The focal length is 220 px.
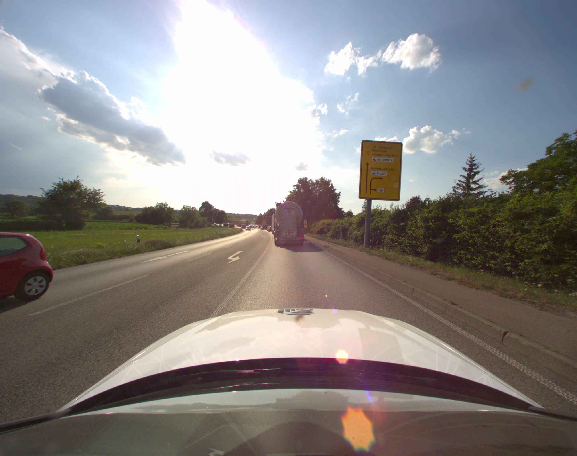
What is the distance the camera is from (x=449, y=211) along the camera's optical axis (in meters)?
7.91

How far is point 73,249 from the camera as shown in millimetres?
5545

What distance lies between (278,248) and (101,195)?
44557 mm

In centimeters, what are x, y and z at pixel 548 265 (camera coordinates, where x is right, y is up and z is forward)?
(548, -82, 462)

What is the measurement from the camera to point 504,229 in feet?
18.2

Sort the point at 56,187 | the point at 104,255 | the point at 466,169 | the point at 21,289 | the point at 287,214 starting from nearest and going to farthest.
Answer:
1. the point at 21,289
2. the point at 104,255
3. the point at 287,214
4. the point at 466,169
5. the point at 56,187

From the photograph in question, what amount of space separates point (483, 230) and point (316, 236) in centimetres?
2211

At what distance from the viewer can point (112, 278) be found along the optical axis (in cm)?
655

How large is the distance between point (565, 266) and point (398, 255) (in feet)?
15.7

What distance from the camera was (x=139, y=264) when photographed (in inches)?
351

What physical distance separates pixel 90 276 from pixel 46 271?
1.99m

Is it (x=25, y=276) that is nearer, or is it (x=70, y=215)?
(x=25, y=276)

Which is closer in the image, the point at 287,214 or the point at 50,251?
the point at 50,251

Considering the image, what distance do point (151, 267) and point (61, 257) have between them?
3.36 m

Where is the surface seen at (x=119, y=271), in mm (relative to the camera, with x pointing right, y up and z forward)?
(-5847, -1514, 7306)

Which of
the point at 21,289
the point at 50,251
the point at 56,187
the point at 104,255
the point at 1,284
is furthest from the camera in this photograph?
the point at 56,187

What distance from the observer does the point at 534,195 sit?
18.5 feet

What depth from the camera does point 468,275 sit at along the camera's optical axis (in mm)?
5331

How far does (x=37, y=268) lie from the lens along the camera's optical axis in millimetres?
4667

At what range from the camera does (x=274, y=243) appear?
20667 millimetres

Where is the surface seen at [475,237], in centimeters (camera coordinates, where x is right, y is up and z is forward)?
(530, -30, 625)

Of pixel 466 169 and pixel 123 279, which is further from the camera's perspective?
pixel 466 169

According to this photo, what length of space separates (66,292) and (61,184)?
47.1 meters
